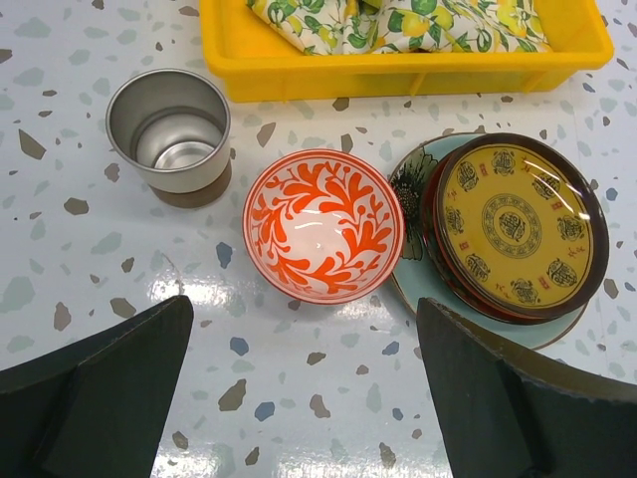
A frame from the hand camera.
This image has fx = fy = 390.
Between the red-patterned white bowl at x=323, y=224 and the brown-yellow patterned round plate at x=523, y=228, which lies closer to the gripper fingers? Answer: The red-patterned white bowl sits closer.
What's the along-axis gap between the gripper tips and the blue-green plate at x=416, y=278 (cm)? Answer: About 10.8 centimeters along the axis.
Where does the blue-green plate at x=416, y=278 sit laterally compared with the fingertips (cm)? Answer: About 8.4 centimeters right.
